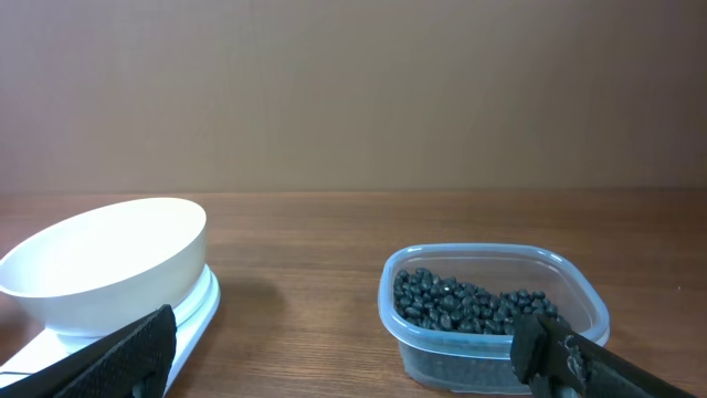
When adding a border on one side to centre the bowl located at (105, 260), which side is left without a border, left or right?
Answer:
Right.
After a quarter turn to the left, which edge would the beans located at (464, 305) be closer to, the top or bottom?
Answer:
Top.
